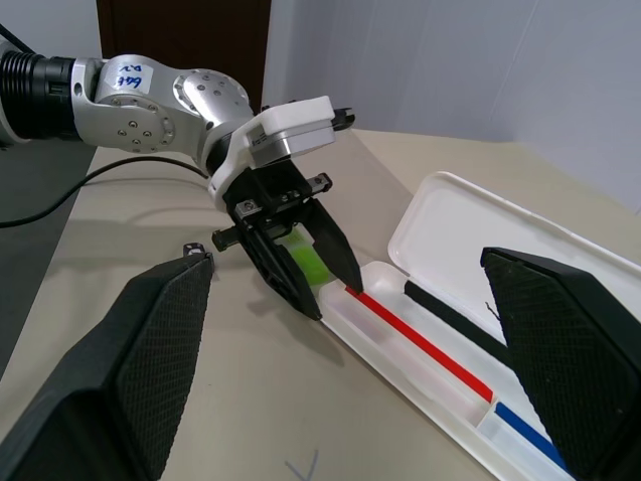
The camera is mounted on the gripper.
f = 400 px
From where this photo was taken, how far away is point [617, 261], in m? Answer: 0.269 m.
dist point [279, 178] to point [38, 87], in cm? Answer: 17.0 cm.
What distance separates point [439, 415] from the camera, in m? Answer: 0.253 m.
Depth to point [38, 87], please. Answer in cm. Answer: 25.5 cm.
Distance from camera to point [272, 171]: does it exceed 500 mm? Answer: No.
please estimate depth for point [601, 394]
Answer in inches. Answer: 2.5 in.
